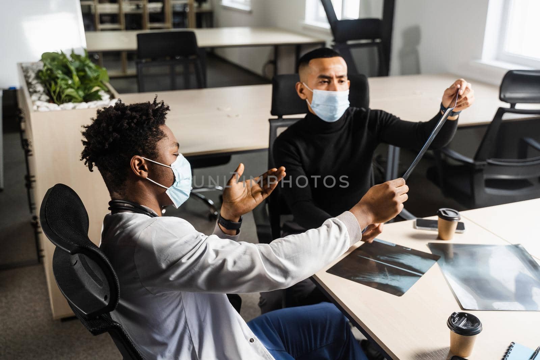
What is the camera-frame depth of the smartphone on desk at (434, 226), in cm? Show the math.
Opposite edges: (414, 223), (465, 227)
Physical size parallel to the image plane ≈ 16.9 cm
Apparent size = √((465 - 414)² + (227 - 223)²) = 51 px
Focal length ≈ 500 px
Depth = focal length × physical size / apparent size = 500 × 16.9 / 51 = 165.7 cm
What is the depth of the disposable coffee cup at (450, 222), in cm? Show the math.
Opposite edges: (448, 208), (448, 240)
Physical size parallel to the image plane ≈ 10.1 cm
Apparent size = 240 - 208 = 32 px
Depth = focal length × physical size / apparent size = 500 × 10.1 / 32 = 157.8 cm
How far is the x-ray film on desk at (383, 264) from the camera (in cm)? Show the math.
Opposite edges: (326, 271), (438, 256)
Physical size parallel to the image plane ≈ 32.0 cm
Apparent size = √((438 - 326)² + (271 - 256)²) = 113 px
Depth = focal length × physical size / apparent size = 500 × 32.0 / 113 = 141.6 cm
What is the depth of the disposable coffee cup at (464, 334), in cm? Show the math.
Opposite edges: (464, 312), (464, 357)
Physical size parallel to the image plane ≈ 9.7 cm
Apparent size = 357 - 312 = 45 px
Depth = focal length × physical size / apparent size = 500 × 9.7 / 45 = 107.8 cm
